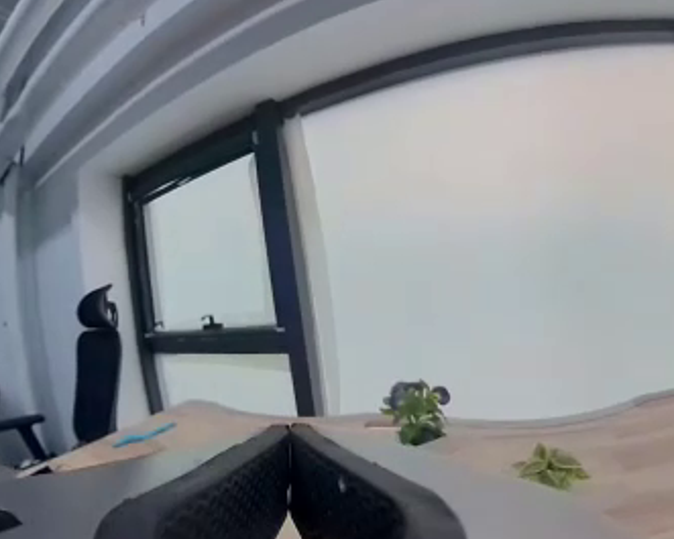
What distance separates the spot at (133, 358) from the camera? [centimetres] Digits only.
130.7
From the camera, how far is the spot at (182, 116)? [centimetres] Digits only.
101.6
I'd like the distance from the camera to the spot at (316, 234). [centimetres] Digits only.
111.5
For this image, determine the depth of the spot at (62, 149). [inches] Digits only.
48.1
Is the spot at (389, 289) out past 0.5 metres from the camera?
yep
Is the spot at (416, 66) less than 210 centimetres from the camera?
yep
